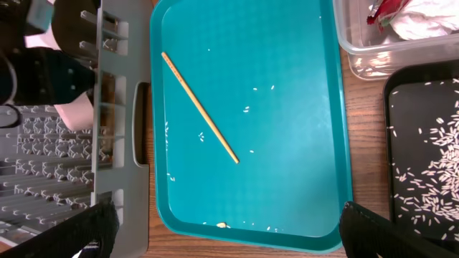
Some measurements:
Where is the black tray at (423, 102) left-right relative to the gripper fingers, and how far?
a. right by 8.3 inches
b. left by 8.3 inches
a
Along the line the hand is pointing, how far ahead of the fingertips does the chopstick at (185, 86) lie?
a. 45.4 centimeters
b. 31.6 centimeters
b
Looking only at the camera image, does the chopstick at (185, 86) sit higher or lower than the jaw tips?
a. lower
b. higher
b
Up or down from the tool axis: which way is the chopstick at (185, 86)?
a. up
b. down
b
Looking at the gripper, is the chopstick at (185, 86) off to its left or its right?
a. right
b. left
b
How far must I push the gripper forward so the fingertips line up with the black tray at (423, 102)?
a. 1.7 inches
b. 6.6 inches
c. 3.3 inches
b
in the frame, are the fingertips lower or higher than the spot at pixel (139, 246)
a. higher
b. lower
a
